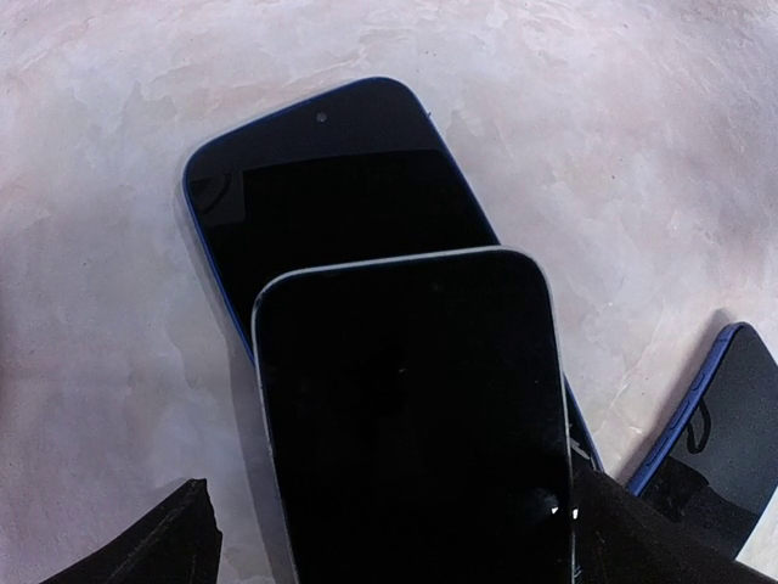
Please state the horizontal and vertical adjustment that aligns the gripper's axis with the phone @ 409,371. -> right 0.003 m, up 0.026 m
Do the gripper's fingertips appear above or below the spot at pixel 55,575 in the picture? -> above
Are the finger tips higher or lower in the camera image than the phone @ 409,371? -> lower
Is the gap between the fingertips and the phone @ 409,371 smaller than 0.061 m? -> yes
